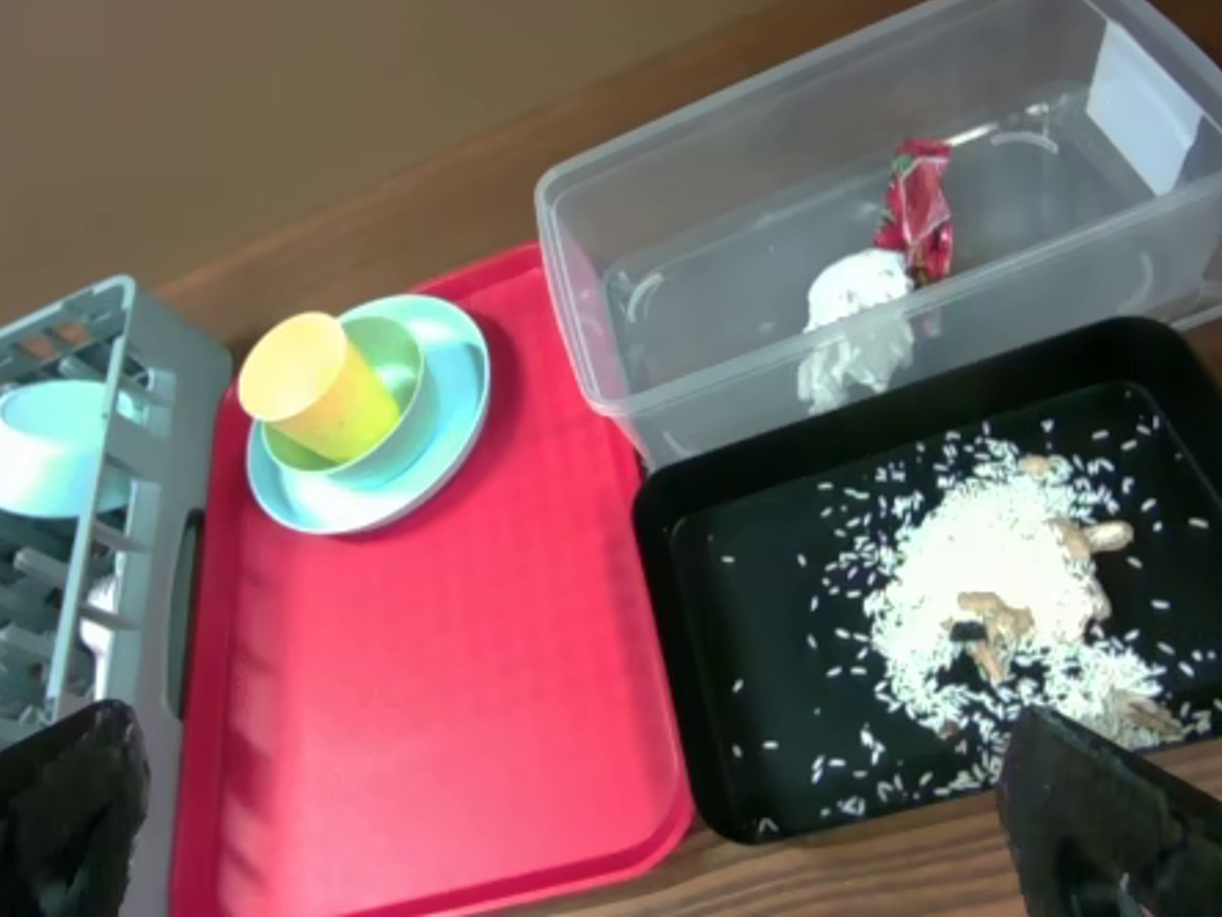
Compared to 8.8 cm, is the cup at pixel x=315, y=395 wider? no
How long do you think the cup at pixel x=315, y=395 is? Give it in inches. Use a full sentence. The longest measurement of the cup at pixel x=315, y=395 is around 3.8 in.
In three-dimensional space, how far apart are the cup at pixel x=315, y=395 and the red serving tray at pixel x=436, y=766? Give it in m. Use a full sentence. The real-world distance between the cup at pixel x=315, y=395 and the red serving tray at pixel x=436, y=766 is approximately 0.216 m.
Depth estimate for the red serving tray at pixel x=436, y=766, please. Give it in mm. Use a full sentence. The estimated depth of the red serving tray at pixel x=436, y=766 from the camera is 467 mm.
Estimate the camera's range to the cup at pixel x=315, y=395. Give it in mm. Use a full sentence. The range from the camera to the cup at pixel x=315, y=395 is 515 mm.
